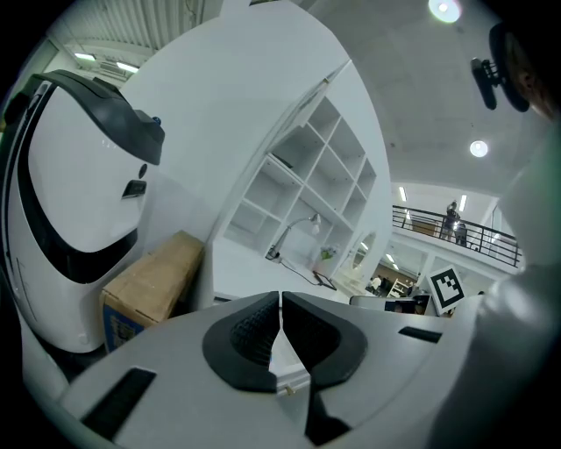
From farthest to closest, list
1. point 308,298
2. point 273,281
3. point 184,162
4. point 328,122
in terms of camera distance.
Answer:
point 328,122
point 184,162
point 273,281
point 308,298

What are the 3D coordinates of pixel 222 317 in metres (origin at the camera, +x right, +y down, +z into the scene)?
(-0.033, 0.054, 0.065)

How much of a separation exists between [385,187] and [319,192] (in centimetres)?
150.1

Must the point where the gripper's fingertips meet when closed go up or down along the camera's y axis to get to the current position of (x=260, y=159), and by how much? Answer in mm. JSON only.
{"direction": "up", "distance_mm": 378}

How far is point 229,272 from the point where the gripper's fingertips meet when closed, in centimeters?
36.7

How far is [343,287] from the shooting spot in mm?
1313

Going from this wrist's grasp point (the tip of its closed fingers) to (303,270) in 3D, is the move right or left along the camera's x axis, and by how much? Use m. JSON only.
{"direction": "right", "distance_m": 0.190}

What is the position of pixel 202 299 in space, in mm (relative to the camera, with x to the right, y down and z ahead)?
(-248, 244, 361)

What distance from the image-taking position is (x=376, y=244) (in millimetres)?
1931

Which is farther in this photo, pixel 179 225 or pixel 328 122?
pixel 328 122

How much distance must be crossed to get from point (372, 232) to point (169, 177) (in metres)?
2.328

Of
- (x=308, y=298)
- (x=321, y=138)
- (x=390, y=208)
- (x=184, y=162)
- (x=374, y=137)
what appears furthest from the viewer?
(x=390, y=208)

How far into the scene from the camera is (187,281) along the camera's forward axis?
41.5 cm

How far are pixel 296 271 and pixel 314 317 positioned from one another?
0.870 metres

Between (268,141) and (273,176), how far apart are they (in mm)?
226

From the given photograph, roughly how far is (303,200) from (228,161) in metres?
0.631

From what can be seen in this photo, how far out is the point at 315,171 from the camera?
104.8 cm

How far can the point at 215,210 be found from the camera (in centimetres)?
79.4

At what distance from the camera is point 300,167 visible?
0.872 meters

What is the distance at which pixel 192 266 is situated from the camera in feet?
1.546

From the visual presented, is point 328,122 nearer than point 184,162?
No

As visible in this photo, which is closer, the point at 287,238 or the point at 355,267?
the point at 287,238

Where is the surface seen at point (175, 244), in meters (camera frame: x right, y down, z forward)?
(-0.465, 0.090, 0.508)

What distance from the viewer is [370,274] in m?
2.102

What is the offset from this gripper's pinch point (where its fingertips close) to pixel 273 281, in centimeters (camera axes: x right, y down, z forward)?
(-3.2, 18.9, 42.0)

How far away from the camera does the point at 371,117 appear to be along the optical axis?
4.237 ft

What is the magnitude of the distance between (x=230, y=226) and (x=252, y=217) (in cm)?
16.3
